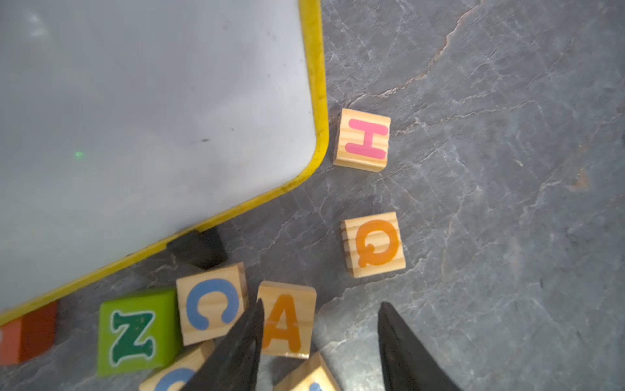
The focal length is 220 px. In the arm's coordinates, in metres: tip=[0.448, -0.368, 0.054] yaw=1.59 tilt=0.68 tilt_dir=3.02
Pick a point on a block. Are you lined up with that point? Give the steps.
Block: at (287, 325)
Where the gripper would land if lowered vertically: (310, 305)
Offset right in the image: about -0.011 m
Offset up in the image: about -0.009 m
Image right, in the arm's axes = (cos(yaw), sin(yaw)) = (cos(1.59), sin(1.59)) = (-0.019, 1.000)
Image up, in the arm's axes = (-sin(yaw), cos(yaw)) = (-1.000, -0.019)
Move = offset right * image right + offset up * image up = -0.011 * (-0.019, 1.000) + (-0.009) * (-1.000, -0.019) = (0.009, -0.011) m
Target = tip + move = (0.448, -0.368) + (0.009, -0.011) = (0.457, -0.379) m
Distance to move = sqrt(0.009^2 + (-0.011)^2) = 0.014 m
Lined up (within 0.02 m)? 0.014 < 0.02, so yes
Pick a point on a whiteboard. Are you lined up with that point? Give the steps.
Whiteboard: at (151, 119)
Where the gripper would land if lowered vertically: (310, 305)
Offset right in the image: about -0.053 m
Offset up in the image: about 0.063 m
Image right, in the arm's axes = (cos(yaw), sin(yaw)) = (cos(1.59), sin(1.59)) = (-0.019, 1.000)
Image up, in the arm's axes = (-sin(yaw), cos(yaw)) = (-1.000, -0.019)
Move = offset right * image right + offset up * image up = -0.053 * (-0.019, 1.000) + 0.063 * (-1.000, -0.019) = (-0.062, -0.054) m
Target = tip + move = (0.448, -0.368) + (-0.062, -0.054) = (0.386, -0.422) m
Distance to move = sqrt((-0.062)^2 + (-0.054)^2) = 0.082 m
Lined up (within 0.02 m)? 0.082 >= 0.02, so no
